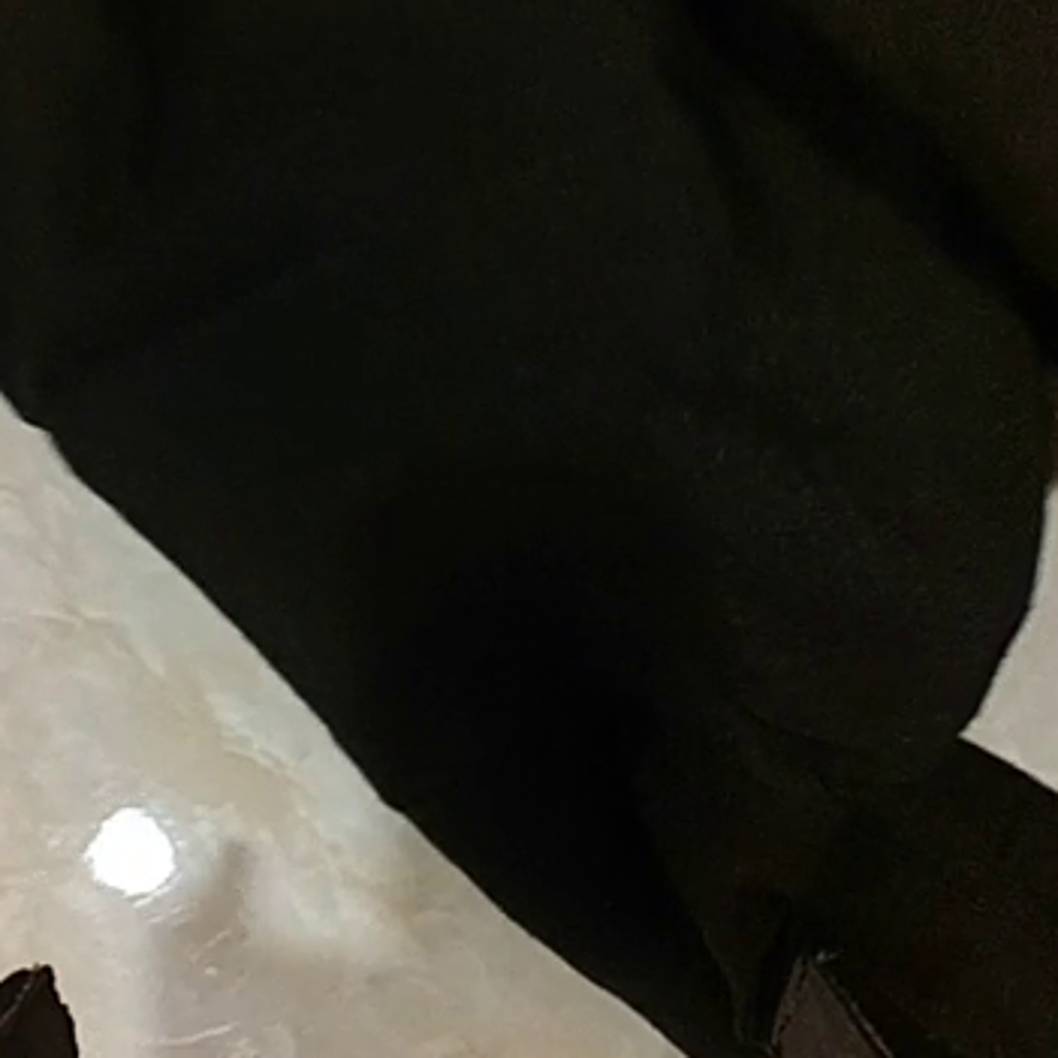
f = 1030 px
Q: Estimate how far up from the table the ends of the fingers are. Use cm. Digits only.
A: 7.1
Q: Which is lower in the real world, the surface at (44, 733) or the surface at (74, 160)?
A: surface at (44, 733)
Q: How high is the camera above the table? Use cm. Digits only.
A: 16.4
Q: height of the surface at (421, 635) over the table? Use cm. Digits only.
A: 2.2
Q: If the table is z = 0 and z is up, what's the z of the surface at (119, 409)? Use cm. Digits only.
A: 2.3
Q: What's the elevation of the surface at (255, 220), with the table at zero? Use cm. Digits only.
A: 2.7
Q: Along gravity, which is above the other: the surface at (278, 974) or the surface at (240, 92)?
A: surface at (240, 92)
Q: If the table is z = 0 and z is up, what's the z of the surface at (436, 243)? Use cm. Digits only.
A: 2.4
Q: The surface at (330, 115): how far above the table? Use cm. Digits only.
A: 2.6
